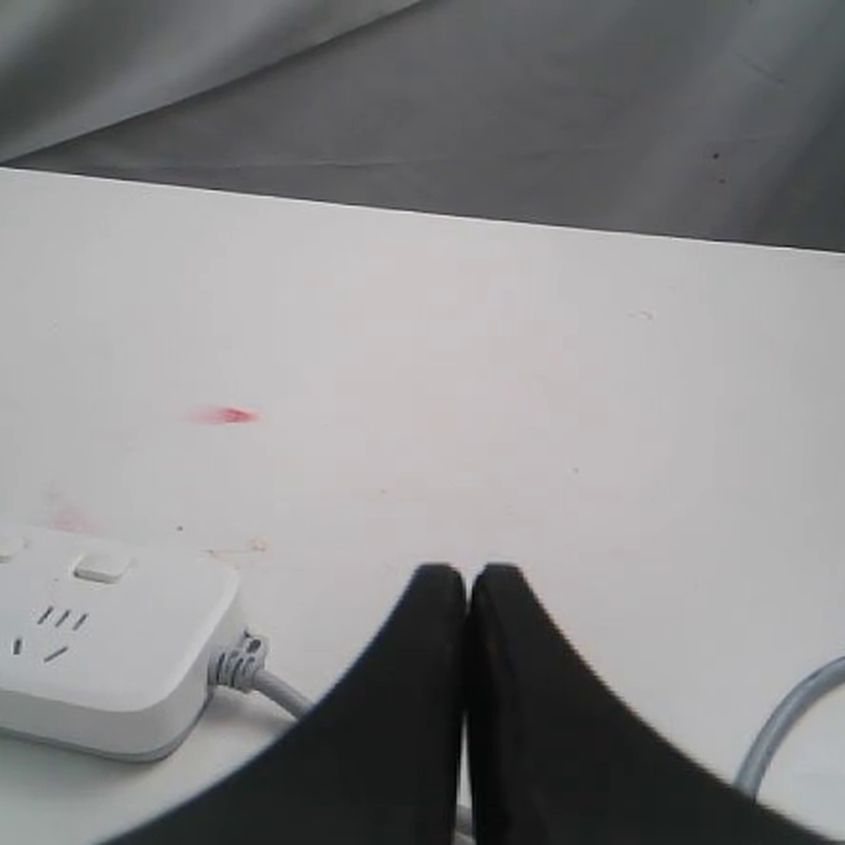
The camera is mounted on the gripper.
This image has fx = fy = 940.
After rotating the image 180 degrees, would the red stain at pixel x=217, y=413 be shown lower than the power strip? yes
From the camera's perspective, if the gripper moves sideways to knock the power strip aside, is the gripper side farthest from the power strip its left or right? right
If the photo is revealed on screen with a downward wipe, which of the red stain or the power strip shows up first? the red stain
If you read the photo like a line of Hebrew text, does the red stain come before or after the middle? after
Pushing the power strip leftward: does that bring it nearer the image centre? no
